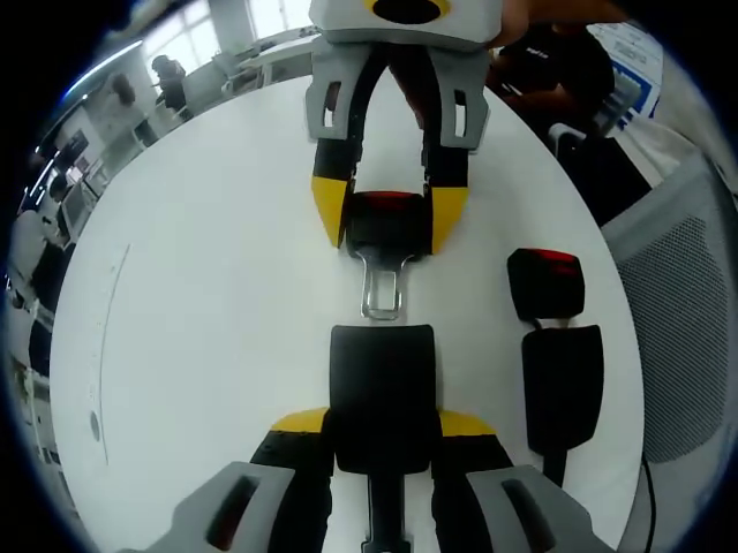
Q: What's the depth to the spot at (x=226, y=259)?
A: 16.1 cm
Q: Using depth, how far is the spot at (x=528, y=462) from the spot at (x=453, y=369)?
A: 8.4 cm
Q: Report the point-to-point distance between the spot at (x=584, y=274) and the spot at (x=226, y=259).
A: 28.9 cm
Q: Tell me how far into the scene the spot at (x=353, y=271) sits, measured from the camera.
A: 15.4 cm
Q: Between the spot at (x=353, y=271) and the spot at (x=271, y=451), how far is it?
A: 11.4 cm
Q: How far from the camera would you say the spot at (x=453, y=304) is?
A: 14.4 cm
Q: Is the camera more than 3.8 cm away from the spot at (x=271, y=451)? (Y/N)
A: Y
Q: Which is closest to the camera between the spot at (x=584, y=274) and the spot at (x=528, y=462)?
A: the spot at (x=528, y=462)
